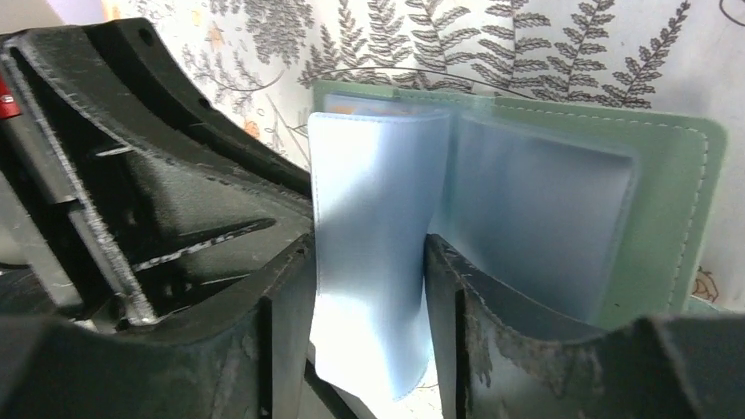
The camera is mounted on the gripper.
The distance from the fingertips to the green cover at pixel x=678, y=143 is 0.092 m.
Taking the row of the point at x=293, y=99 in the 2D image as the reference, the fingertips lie below it.
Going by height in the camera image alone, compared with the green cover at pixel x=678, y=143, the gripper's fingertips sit lower.
